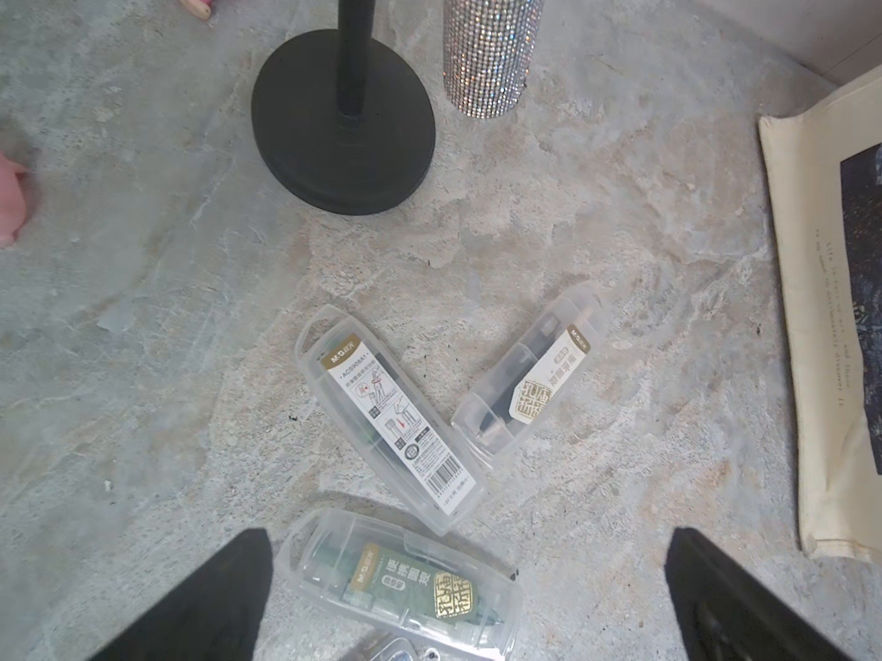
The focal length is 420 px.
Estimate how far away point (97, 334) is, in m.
0.215
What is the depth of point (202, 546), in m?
0.214
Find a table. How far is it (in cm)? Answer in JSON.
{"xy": [83, 363], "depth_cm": 21.2}
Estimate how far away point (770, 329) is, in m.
0.358
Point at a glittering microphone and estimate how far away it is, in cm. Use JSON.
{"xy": [497, 4], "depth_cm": 15.2}
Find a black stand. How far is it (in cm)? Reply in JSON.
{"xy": [343, 128], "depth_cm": 25.8}
